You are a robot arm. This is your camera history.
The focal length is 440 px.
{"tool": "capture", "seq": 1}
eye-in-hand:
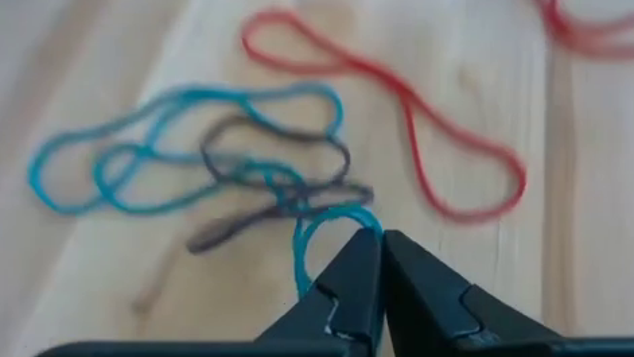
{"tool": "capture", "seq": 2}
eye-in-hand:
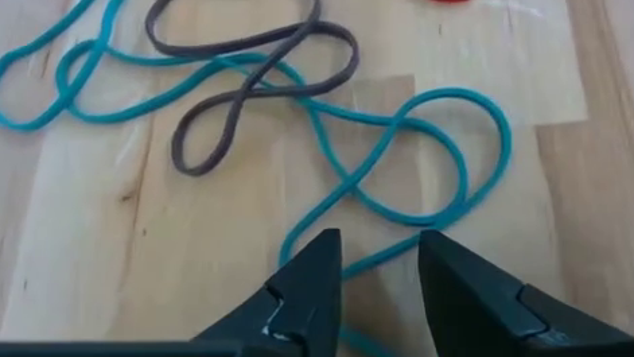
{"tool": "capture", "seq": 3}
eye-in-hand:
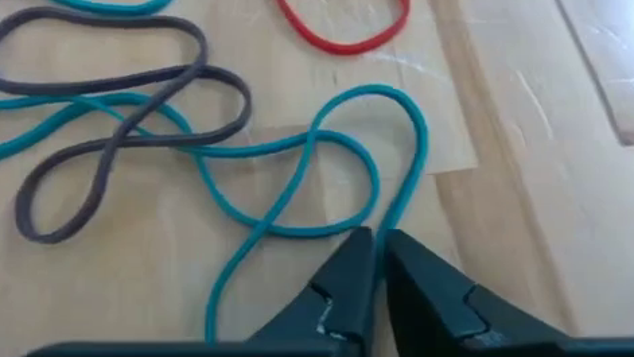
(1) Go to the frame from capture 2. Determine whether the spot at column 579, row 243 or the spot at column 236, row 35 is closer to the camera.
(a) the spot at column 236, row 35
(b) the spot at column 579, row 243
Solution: b
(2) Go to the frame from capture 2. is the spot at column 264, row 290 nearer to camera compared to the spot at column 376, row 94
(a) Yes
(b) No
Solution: a
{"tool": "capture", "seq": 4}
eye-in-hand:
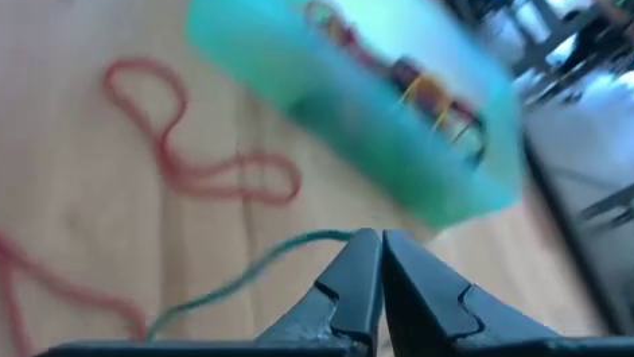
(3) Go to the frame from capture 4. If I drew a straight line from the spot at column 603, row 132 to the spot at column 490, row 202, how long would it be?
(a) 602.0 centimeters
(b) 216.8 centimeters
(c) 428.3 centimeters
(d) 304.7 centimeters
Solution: c
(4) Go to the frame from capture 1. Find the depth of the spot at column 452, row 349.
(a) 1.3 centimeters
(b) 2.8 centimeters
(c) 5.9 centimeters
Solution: c
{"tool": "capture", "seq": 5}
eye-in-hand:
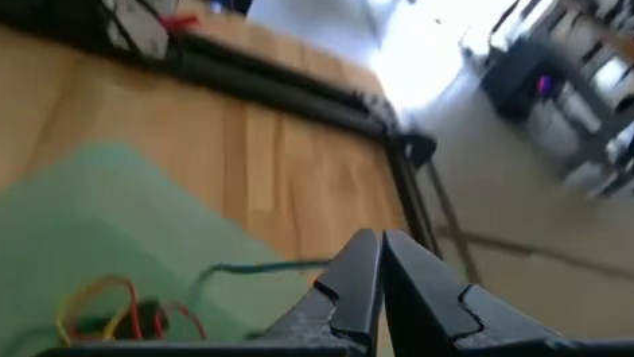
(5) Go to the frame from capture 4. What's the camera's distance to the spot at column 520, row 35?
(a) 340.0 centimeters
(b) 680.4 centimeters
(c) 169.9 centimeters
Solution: a
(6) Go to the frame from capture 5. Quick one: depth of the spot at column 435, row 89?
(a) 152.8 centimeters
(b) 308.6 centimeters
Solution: b
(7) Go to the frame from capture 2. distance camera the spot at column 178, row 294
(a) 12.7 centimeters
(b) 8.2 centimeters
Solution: a
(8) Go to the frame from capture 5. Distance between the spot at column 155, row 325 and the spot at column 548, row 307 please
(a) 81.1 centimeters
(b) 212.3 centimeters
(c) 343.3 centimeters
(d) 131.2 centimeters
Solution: b
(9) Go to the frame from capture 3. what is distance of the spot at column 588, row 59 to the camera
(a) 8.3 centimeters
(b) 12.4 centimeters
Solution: b
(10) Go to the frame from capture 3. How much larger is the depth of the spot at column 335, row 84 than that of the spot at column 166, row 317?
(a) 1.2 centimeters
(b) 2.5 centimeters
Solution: b
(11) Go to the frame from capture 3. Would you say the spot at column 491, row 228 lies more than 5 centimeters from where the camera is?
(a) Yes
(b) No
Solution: a
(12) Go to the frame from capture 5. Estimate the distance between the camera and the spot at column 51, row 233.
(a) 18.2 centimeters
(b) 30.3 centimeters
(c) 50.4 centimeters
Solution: b
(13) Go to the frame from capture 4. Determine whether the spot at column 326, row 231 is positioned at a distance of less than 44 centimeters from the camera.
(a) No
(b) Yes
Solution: b
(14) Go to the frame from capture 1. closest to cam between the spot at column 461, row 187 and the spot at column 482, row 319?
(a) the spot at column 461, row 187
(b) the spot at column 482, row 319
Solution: b
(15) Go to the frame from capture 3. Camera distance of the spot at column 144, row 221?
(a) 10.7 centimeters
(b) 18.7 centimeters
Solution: a
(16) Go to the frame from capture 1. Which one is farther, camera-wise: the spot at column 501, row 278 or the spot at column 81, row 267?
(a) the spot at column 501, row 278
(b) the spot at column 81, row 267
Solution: b
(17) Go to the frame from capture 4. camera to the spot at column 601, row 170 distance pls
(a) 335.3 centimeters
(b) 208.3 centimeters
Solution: a
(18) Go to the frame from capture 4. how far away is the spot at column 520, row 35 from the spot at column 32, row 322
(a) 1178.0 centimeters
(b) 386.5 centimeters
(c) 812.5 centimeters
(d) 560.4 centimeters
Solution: b
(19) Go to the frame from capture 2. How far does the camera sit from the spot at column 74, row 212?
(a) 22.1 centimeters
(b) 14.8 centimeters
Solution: b
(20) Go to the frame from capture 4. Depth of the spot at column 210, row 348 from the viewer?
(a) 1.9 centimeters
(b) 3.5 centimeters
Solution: b
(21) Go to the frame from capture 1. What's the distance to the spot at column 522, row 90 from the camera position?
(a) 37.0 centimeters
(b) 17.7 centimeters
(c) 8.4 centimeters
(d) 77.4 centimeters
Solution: b
